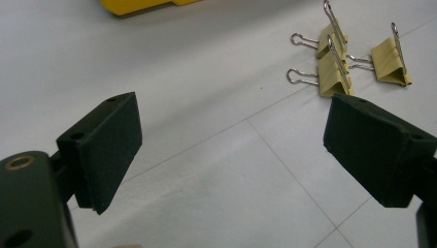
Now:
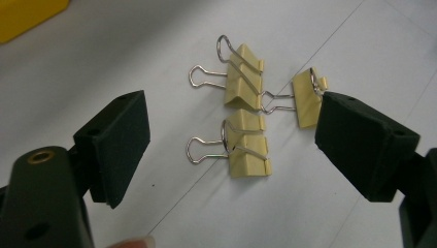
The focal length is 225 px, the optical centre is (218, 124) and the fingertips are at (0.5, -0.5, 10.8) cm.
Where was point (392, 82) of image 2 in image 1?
out of view
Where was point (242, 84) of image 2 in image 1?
[334, 37]
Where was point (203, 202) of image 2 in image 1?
[297, 105]
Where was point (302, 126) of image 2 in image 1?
[380, 77]
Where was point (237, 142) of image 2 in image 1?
[329, 75]
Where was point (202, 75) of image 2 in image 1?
[300, 40]
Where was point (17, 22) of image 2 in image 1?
out of view
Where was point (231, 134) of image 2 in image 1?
[322, 69]
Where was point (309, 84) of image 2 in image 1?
[388, 47]
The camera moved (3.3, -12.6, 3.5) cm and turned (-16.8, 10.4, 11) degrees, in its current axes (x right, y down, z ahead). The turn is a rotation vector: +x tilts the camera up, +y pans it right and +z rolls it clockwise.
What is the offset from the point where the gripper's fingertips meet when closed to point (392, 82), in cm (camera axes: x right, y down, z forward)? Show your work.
Match in image 1: out of view, so can't triangulate
Depth by eye ≈ 19.4 cm
Right of the camera ≈ 15.2 cm
Down from the camera ≈ -3.7 cm
From the fingertips = (right, down, depth) - fingertips = (15.2, -3.7, 19.4) - (0.5, -0.5, 10.8) = (14.7, -3.2, 8.6) cm
Between the fingers? no
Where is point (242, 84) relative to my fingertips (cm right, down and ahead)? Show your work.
Match in image 1: (334, 37)
Lens distortion: small
With the camera's turn undone = (334, 37) rotated by (16.8, -10.4, -11) degrees = (276, -61)
Parallax in y = -61 - 84 = -145 px
Pixels from centre = -61 - 124 = -185 px
Depth = (focal length · move down - pixels from centre · move ahead) / parallax = (225 · (-12.6) - (-185) · 3.5) / (-145) = (-2835 - (-647.5)) / (-145) = -2187.5 / (-145) = 15.1 cm
Right of the camera = (x - centre x) · depth / focal length = (242 - 218) · 15.1 / 225 = 1.6 cm
Down from the camera = (y - centre y) · depth / focal length = (84 - 124) · 15.1 / 225 = -2.7 cm
From the fingertips = (right, down, depth) - fingertips = (1.6, -2.7, 15.1) - (0.5, -0.5, 10.8) = (1.1, -2.2, 4.3) cm
Between the fingers? no
